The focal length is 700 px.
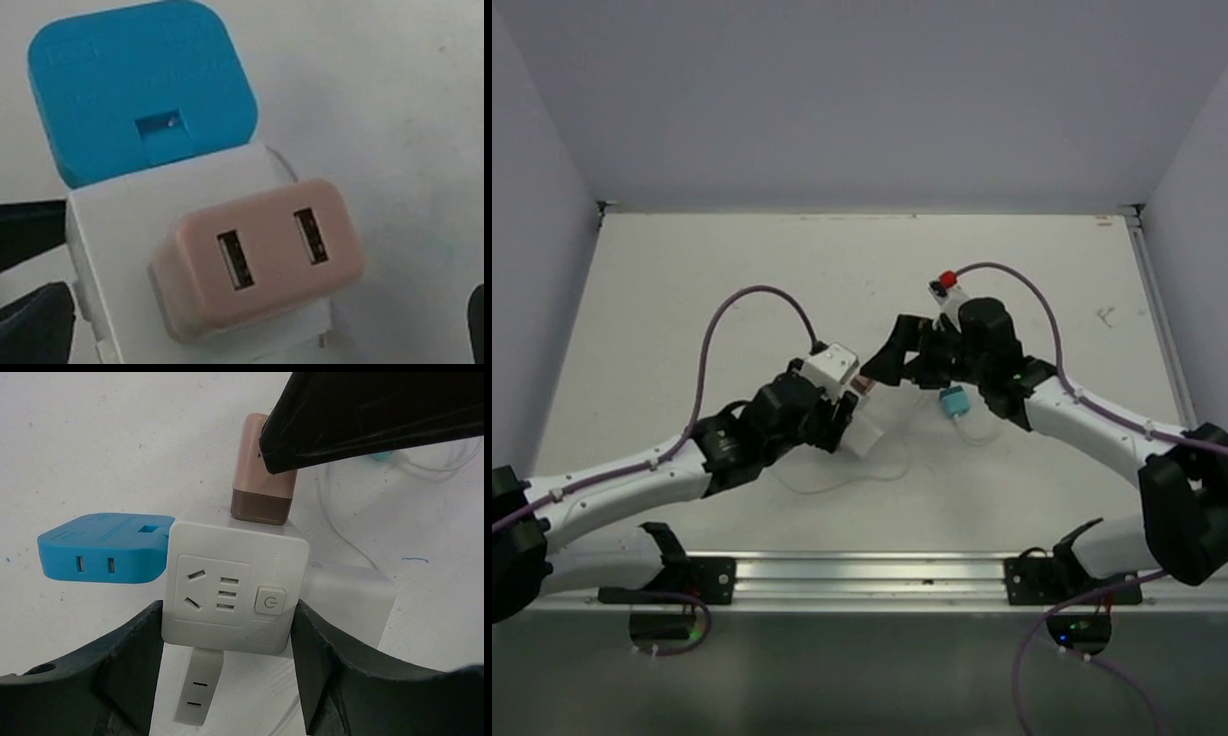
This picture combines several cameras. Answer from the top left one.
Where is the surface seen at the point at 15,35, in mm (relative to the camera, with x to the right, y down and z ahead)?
(-170, -110, 538)

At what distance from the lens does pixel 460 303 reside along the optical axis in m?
0.263

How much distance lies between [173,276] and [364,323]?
0.155m

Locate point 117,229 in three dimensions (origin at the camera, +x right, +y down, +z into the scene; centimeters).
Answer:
(-3.3, 1.3, 18.7)

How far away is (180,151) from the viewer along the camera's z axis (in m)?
0.213

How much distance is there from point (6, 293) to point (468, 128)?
1.296 feet

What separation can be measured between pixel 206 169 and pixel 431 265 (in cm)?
11.8

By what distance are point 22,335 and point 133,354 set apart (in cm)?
6.2

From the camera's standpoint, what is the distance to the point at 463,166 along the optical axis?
265mm

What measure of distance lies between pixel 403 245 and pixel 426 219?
1.5 cm

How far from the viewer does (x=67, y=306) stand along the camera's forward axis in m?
0.147

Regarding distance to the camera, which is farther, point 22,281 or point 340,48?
point 22,281

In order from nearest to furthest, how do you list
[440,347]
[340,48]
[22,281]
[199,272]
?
[199,272] < [440,347] < [340,48] < [22,281]

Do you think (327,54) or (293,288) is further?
(327,54)

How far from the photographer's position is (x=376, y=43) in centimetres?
29.7

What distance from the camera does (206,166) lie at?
0.201m

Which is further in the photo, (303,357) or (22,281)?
(22,281)

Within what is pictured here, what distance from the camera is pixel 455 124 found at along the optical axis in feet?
0.882

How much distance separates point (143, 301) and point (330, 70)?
0.168 meters

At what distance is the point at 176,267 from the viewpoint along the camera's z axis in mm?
157

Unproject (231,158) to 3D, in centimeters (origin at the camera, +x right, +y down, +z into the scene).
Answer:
(-0.3, -0.6, 20.4)

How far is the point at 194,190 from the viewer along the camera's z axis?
196mm

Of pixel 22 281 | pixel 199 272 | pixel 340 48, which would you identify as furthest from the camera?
pixel 22 281
